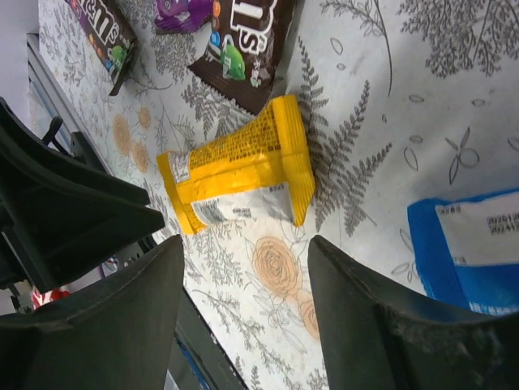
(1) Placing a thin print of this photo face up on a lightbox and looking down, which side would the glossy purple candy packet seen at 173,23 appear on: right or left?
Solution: left
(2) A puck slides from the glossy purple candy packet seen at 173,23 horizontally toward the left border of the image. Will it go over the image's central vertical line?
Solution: no
